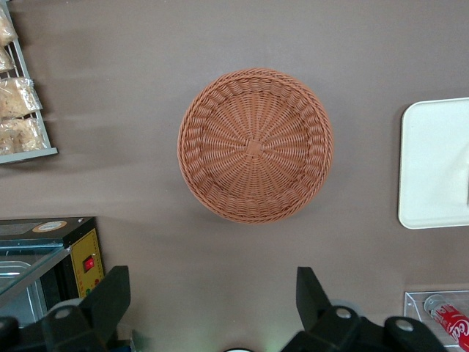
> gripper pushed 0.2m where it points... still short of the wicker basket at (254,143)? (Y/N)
Y
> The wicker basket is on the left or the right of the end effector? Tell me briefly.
Right!
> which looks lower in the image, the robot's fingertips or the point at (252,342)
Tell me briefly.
In the image, the point at (252,342) appears lower than the robot's fingertips.
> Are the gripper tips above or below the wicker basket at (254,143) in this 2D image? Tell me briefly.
The gripper tips appear below the wicker basket at (254,143) in the 2D image.
